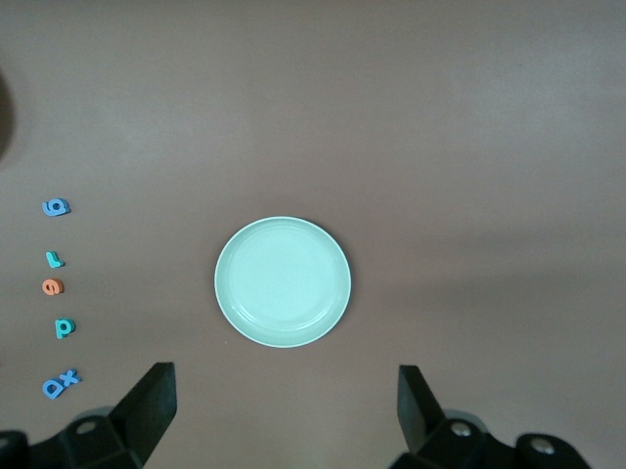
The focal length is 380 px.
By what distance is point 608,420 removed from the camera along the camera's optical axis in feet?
1.977

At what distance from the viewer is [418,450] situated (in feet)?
0.314

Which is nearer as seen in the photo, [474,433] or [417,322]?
[474,433]

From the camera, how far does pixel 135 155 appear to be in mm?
547

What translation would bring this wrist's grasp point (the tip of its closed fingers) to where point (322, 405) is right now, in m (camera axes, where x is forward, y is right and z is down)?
(0.449, 0.022, 0.215)

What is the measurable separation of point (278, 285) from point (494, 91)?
16.25 inches

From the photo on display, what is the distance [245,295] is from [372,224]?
219 millimetres

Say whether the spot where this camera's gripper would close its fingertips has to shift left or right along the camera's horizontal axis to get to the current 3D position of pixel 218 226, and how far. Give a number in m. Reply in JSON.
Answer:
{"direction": "left", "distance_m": 0.133}

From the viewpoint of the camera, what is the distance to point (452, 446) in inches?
3.84

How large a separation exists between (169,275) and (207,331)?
107 millimetres

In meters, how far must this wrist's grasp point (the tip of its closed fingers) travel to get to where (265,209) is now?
0.410

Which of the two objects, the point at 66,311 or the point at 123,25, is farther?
the point at 66,311

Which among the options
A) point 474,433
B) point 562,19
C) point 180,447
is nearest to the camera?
point 474,433

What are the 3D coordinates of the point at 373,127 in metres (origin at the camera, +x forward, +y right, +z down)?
(0.531, 0.081, -0.153)

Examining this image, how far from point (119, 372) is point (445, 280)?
21.26 inches

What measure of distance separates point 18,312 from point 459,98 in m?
0.745

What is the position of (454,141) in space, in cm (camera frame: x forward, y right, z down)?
(53.2, 19.6, -13.4)

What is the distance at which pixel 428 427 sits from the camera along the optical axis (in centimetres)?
11.3

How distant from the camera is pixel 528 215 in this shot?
54.8 cm

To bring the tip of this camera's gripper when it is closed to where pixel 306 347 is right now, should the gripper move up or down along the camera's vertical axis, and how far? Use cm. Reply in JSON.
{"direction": "down", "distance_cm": 11.6}

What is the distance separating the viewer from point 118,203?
0.561 m

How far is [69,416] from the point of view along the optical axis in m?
0.629

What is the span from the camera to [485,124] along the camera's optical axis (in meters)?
0.526

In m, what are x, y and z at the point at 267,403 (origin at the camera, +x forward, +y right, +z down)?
(0.615, -0.078, 0.273)

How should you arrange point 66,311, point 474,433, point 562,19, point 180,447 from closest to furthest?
point 474,433 < point 562,19 < point 66,311 < point 180,447

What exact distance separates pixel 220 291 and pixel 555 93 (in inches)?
21.58

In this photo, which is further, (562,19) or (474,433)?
(562,19)
